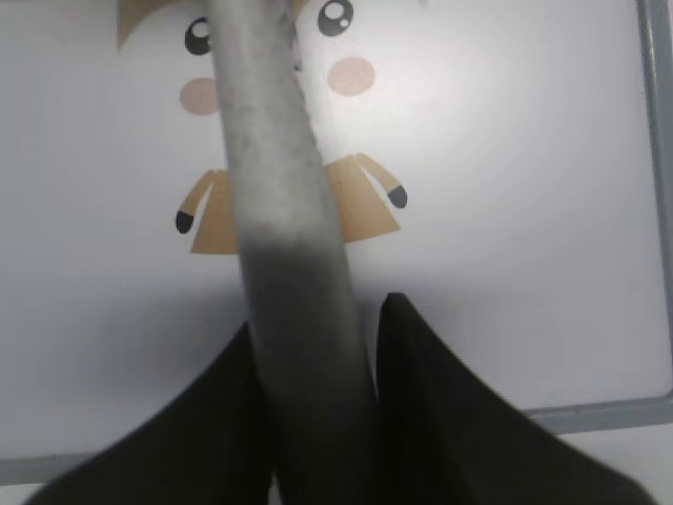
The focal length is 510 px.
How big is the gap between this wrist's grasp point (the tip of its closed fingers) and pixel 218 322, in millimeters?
49

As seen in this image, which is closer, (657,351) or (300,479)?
(300,479)

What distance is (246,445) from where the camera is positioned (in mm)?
74

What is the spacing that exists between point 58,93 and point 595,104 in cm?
15.3

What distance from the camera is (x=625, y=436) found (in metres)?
0.15

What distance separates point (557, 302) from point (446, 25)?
0.08 meters

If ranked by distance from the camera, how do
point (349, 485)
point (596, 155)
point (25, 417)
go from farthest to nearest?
1. point (25, 417)
2. point (596, 155)
3. point (349, 485)

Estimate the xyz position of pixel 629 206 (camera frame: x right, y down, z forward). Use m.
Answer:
(0.080, -0.007, 0.143)

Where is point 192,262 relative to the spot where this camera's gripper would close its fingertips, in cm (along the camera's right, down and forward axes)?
(-4.2, -1.7, 3.3)

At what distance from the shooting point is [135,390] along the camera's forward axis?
159 millimetres

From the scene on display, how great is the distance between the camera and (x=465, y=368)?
0.09 meters

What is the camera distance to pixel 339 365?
8.6cm

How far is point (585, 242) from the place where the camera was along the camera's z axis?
0.14 m

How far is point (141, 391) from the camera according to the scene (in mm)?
159

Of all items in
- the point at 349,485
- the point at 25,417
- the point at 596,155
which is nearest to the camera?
the point at 349,485

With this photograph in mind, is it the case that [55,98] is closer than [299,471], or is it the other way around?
[299,471]

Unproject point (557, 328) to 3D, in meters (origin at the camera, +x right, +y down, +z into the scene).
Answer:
(0.062, 0.027, 0.148)

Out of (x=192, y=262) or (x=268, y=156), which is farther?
(x=192, y=262)

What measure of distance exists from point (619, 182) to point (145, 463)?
0.443 feet

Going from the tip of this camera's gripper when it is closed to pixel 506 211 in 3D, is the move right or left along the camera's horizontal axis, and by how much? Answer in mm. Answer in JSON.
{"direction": "right", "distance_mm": 48}

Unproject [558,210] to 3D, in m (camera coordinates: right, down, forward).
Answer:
(0.061, -0.006, 0.145)

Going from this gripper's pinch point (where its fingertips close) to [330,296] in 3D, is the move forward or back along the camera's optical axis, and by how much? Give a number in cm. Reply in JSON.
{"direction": "back", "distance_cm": 3.4}

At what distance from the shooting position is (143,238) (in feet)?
0.51

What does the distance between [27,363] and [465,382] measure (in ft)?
0.46

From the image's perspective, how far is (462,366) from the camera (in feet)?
0.29

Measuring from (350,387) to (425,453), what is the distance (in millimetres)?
17

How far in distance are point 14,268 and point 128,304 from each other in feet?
0.12
